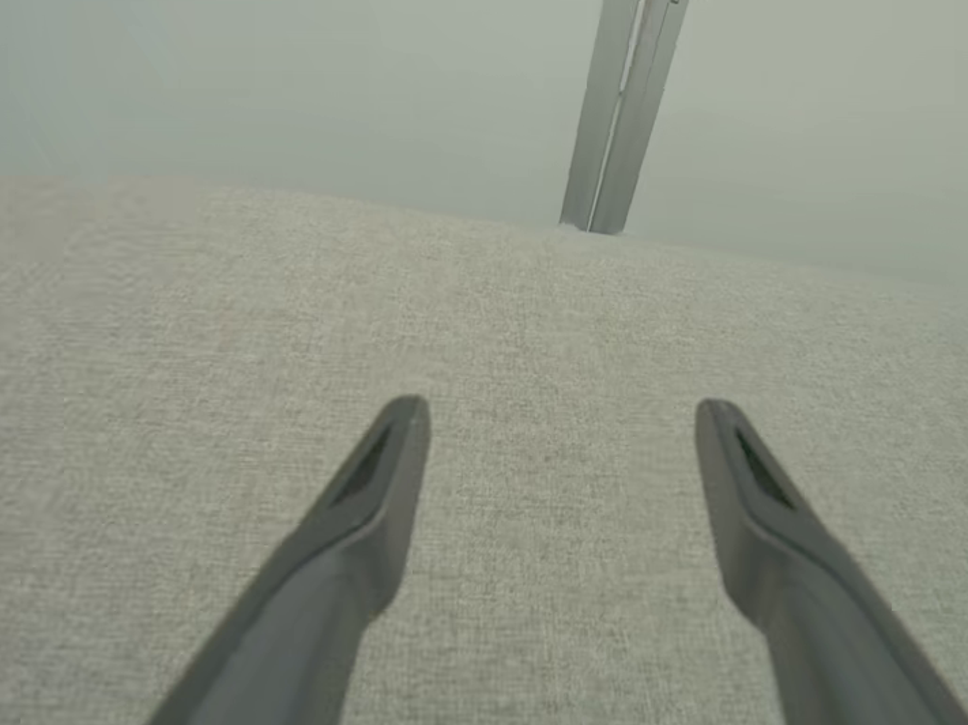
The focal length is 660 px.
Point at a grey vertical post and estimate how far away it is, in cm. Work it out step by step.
Location: (643, 71)
Edges: (591, 57), (666, 77)
Size in the image = √((666 − 591)² + (77 − 57)²) = 78 px
Actual size ≈ 7.5 cm
Depth = focal length × actual size ÷ size in the image = 660 × 7.5 ÷ 78 = 63.5 cm
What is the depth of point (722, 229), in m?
0.73
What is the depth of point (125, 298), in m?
0.26
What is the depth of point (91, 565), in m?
0.17
